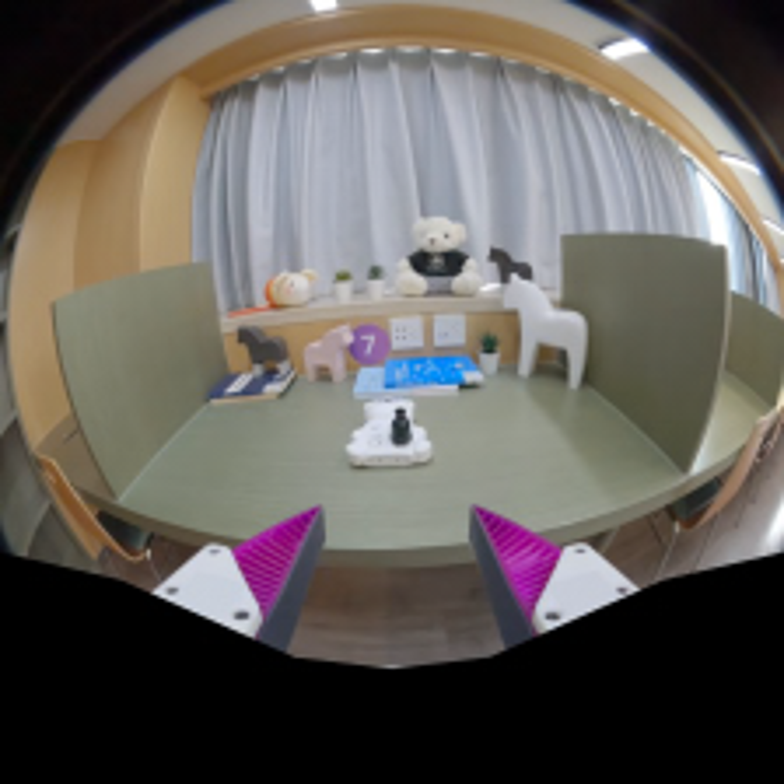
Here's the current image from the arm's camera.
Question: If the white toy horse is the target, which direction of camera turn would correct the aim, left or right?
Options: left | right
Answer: right

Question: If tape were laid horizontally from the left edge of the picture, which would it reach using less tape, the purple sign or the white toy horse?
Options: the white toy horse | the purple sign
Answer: the purple sign

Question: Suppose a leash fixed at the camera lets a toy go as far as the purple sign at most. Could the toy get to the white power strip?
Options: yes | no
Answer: yes

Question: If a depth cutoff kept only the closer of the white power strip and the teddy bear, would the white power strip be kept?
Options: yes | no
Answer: yes

